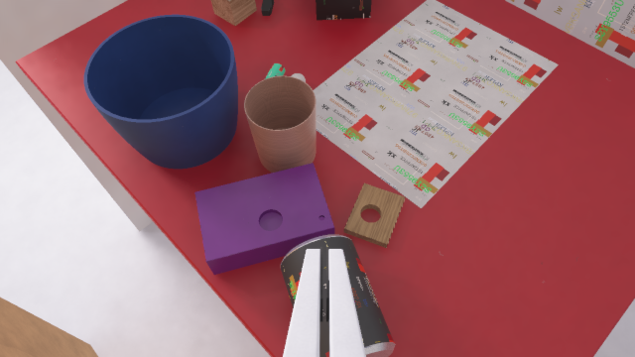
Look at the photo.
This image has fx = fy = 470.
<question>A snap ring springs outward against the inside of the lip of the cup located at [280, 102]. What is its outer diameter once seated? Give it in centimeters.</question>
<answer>around 7.3 cm</answer>
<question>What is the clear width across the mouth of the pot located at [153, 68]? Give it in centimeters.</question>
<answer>around 15.2 cm</answer>
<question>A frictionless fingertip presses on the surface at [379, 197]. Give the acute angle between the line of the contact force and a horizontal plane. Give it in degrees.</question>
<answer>around 90°</answer>
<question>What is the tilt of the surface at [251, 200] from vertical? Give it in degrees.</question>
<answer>around 90°</answer>
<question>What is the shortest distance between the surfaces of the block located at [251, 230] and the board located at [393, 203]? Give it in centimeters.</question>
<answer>around 1.3 cm</answer>
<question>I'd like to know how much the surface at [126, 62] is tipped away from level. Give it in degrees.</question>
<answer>around 83°</answer>
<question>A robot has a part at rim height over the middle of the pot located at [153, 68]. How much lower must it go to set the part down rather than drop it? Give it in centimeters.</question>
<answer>around 10.2 cm</answer>
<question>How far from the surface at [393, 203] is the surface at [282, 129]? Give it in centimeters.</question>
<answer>around 16.7 cm</answer>
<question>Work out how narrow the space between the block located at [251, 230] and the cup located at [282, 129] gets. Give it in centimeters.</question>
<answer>around 1.3 cm</answer>
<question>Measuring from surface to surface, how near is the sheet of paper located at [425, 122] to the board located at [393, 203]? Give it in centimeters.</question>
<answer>around 0.5 cm</answer>
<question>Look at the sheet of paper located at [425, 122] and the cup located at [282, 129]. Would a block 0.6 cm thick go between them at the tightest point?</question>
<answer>yes</answer>
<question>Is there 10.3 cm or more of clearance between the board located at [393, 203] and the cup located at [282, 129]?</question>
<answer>no</answer>
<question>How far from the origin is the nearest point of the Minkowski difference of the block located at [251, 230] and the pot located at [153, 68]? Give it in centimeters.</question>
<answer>around 5.0 cm</answer>
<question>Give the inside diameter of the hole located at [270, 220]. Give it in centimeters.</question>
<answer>around 2.5 cm</answer>
